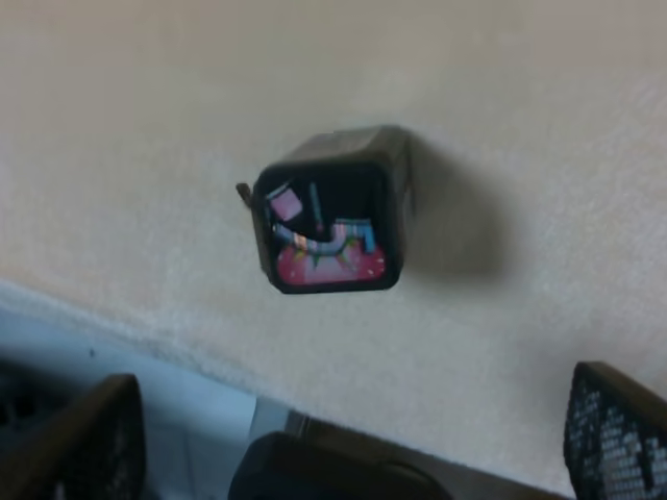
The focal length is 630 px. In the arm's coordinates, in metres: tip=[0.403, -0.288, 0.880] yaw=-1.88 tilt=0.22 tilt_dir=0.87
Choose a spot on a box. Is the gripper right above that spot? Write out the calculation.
Box: at (331, 223)
Spot straight below the gripper: (395, 280)
Offset right in the image ~ -0.019 m
Offset up in the image ~ 0.017 m
Image right, in the arm's axes = (cos(yaw), sin(yaw)) = (cos(-1.88), sin(-1.88)) = (-0.304, -0.953)
Image up, in the arm's axes = (-sin(yaw), cos(yaw)) = (0.953, -0.304)
Move = offset right * image right + offset up * image up = -0.019 * (-0.304, -0.953) + 0.017 * (0.953, -0.304) = (0.022, 0.013) m
Goal = tip + move = (0.403, -0.288) + (0.022, 0.013) = (0.425, -0.275) m
Distance to move = sqrt(0.022**2 + 0.013**2) = 0.026 m
Lined up (within 0.02 m)? 0.026 >= 0.02, so no
